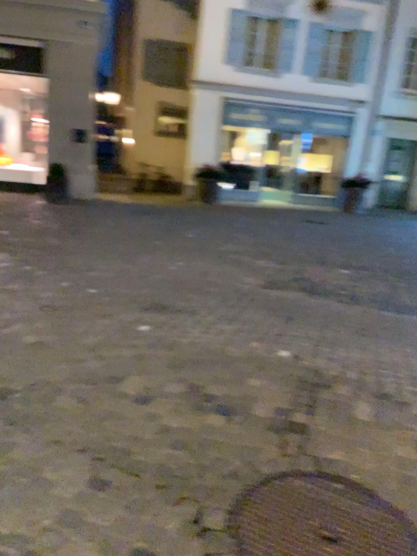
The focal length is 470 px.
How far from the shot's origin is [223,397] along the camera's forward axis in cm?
260

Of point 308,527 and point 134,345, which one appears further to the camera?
point 134,345

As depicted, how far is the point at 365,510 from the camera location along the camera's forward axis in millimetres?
1860

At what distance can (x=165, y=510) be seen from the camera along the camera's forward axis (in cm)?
177

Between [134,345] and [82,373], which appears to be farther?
[134,345]

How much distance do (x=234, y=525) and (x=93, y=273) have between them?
332 centimetres

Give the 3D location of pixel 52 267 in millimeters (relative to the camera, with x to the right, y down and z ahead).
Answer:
(-1582, -48, 4738)

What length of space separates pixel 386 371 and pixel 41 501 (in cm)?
226

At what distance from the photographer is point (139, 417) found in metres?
2.35

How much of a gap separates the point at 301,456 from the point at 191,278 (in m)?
2.90

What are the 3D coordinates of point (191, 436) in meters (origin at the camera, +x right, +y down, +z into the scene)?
(-0.08, 0.79, 2.23)

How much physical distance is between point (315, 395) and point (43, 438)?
1.49 meters

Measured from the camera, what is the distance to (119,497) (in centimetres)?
181

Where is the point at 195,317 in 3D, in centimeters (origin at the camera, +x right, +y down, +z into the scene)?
(-10, 37, 379)

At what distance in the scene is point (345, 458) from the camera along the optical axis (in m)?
2.17

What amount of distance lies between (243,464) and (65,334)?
1670mm

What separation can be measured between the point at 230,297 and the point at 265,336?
0.92m

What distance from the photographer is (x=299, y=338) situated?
11.6 ft

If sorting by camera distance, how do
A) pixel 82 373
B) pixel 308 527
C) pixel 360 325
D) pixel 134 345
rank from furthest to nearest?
1. pixel 360 325
2. pixel 134 345
3. pixel 82 373
4. pixel 308 527

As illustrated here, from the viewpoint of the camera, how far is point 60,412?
233cm

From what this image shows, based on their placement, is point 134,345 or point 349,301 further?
point 349,301

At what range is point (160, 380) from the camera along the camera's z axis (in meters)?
2.73

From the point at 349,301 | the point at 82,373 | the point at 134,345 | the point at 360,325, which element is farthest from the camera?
the point at 349,301
